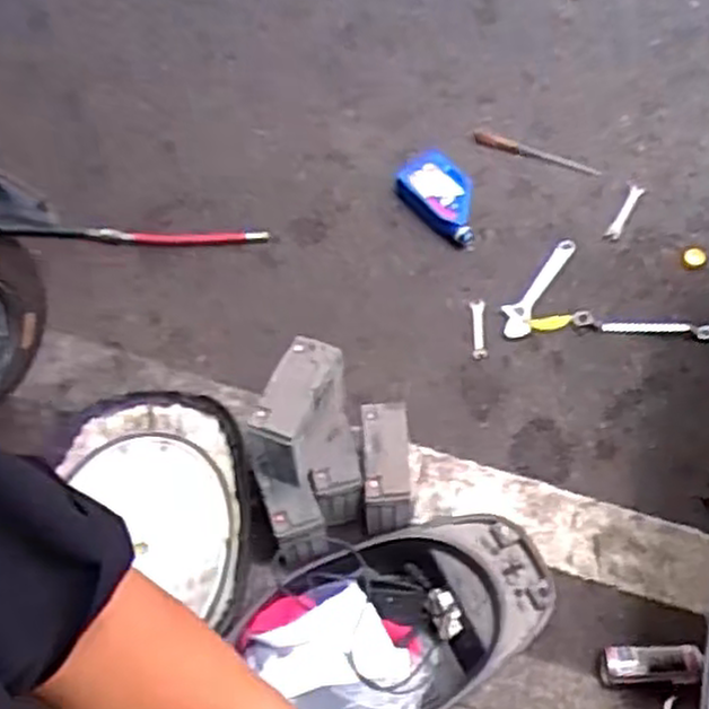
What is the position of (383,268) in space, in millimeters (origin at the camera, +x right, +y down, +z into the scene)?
(69, -181, 1845)

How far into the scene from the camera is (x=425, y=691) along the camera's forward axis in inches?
50.53

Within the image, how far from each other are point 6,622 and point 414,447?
4.293 feet

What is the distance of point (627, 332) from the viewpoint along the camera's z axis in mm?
1733

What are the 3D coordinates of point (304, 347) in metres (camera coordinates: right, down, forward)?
(-0.070, -0.009, 1.344)

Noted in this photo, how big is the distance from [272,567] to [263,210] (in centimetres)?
81.3

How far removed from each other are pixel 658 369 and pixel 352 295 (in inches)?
25.86

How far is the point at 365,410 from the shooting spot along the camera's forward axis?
147.2 cm

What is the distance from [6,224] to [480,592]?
891mm

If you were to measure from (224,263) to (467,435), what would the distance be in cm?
63.2

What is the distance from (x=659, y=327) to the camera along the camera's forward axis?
5.679ft

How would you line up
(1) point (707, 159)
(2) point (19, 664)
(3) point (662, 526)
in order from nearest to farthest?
(2) point (19, 664)
(3) point (662, 526)
(1) point (707, 159)

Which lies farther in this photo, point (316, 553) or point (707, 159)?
point (707, 159)

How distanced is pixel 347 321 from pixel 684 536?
31.89 inches

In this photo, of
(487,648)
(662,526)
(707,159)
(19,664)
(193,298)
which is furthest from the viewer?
(707,159)

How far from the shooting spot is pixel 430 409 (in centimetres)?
163.3

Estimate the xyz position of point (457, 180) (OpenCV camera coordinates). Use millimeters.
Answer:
(233, -379, 1888)

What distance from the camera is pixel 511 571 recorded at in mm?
1356

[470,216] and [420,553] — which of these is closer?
[420,553]

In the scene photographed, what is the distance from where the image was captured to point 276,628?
1284 millimetres

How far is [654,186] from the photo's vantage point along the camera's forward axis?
1.99 metres

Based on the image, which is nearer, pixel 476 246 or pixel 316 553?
pixel 316 553

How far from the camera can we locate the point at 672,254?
184.7cm
